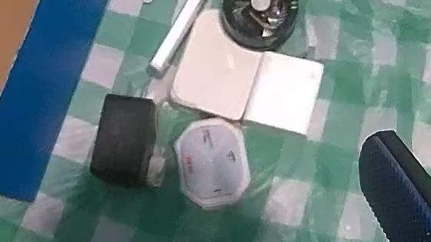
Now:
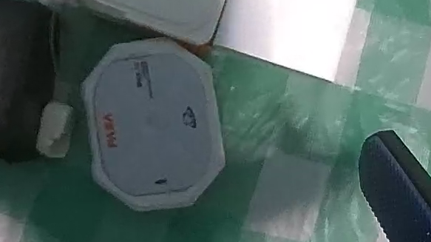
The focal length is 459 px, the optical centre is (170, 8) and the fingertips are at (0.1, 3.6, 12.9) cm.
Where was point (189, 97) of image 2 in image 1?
[231, 146]
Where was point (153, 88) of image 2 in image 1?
[212, 143]
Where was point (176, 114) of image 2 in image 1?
[224, 155]
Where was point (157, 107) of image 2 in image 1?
[214, 152]
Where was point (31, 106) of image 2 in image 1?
[144, 156]
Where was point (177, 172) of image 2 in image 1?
[225, 185]
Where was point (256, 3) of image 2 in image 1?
[264, 97]
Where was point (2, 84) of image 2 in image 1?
[134, 141]
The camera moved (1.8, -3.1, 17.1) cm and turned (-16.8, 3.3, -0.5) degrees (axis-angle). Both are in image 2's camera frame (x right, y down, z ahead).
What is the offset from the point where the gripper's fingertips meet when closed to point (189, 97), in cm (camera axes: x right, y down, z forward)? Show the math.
Same point in image 1: (231, 146)
Lens distortion: too large to triangulate
Depth ~ 17.3 cm
Right of the camera = (x - centre x) * depth / focal length = (189 - 170) * 17.3 / 459 = 0.7 cm
Down from the camera = (y - centre y) * depth / focal length = (97 - 8) * 17.3 / 459 = 3.4 cm
From the fingertips = (right, down, depth) - fingertips = (0.7, 3.4, 17.3) - (0.1, 3.6, 12.9) = (0.6, -0.2, 4.4) cm
Between the fingers? no
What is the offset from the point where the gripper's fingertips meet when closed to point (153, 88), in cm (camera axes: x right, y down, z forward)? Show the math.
Same point in image 1: (212, 143)
Lens distortion: small
With the camera's turn undone = (212, 143) rotated by (16.8, -3.3, 0.5) degrees = (184, 5)
Parallax in y = 5 - 88 = -83 px
Pixels from centre = 5 - 8 = -3 px
Depth = (focal length * move down - pixels from centre * move ahead) / parallax = (459 * (-3.1) - (-3) * 17.1) / (-83) = (-1422.9 - (-51.3)) / (-83) = -1371.6 / (-83) = 16.5 cm
Right of the camera = (x - centre x) * depth / focal length = (153 - 170) * 16.5 / 459 = -0.6 cm
Down from the camera = (y - centre y) * depth / focal length = (88 - 8) * 16.5 / 459 = 2.9 cm
From the fingertips = (right, down, depth) - fingertips = (-0.6, 2.9, 16.5) - (0.1, 3.6, 12.9) = (-0.7, -0.7, 3.6) cm
Between the fingers? no
